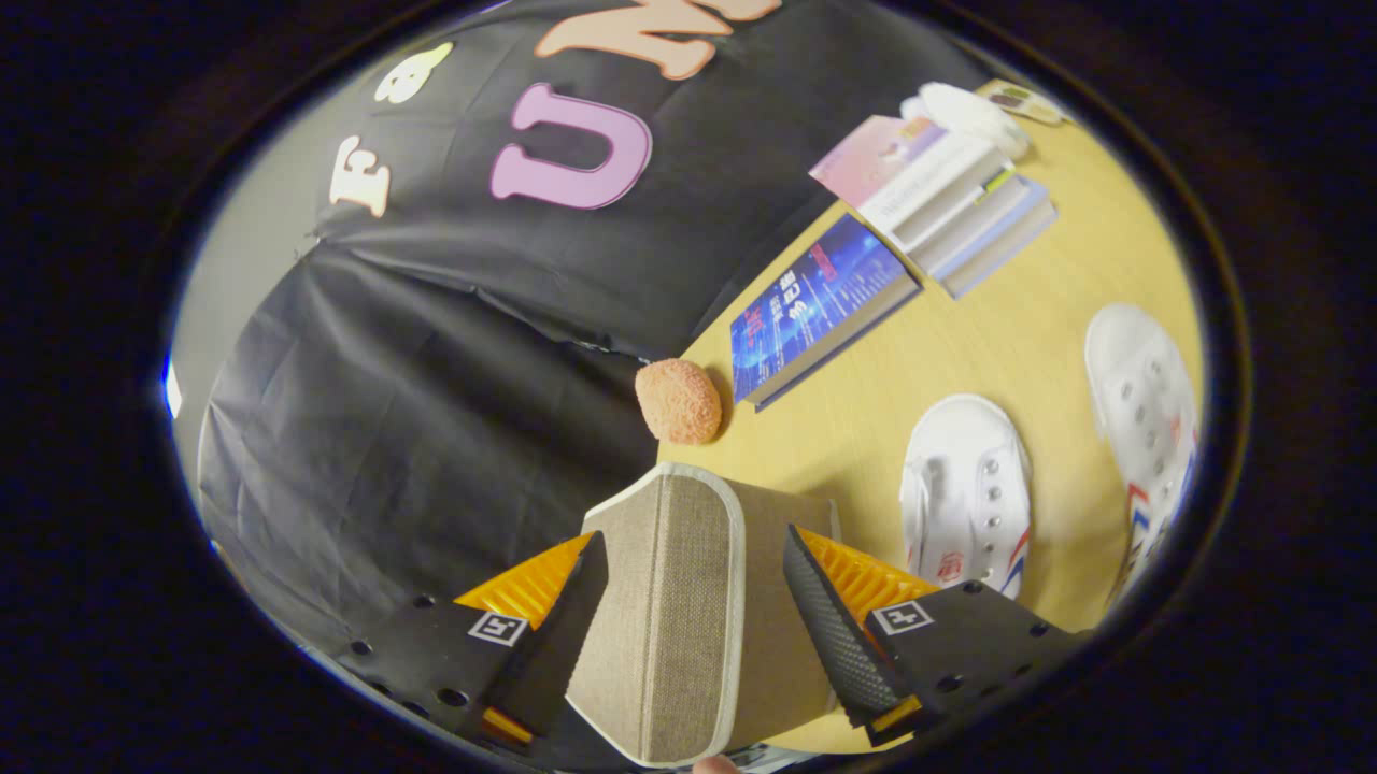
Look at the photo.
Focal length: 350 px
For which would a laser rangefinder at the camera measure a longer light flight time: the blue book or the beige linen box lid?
The blue book

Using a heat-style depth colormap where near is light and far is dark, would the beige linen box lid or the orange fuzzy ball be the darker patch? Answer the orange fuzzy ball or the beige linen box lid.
The orange fuzzy ball

